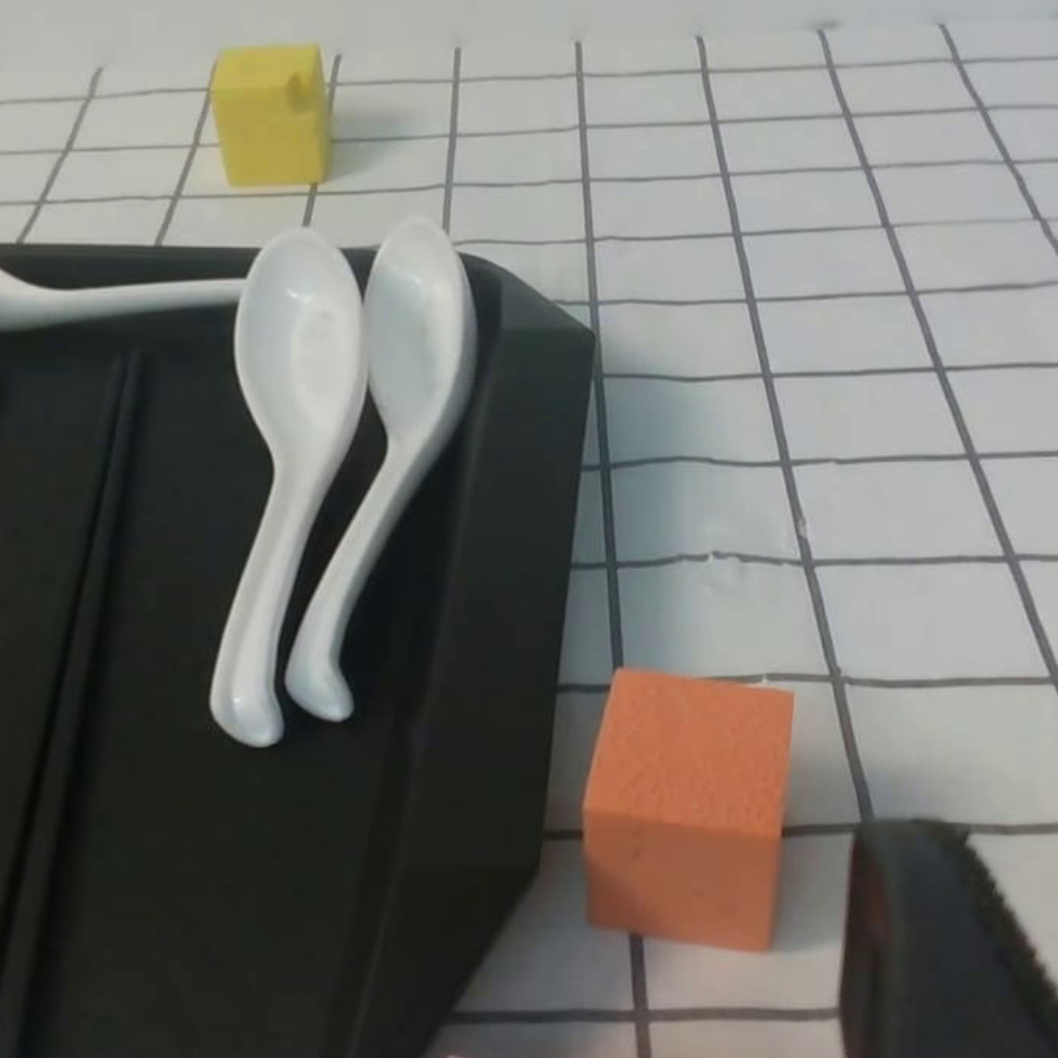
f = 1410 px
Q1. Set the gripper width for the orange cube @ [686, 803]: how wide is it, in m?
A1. About 0.035 m

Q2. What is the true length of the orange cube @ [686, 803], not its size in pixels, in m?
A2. About 0.050 m

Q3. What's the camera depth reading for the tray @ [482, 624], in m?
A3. About 0.303 m

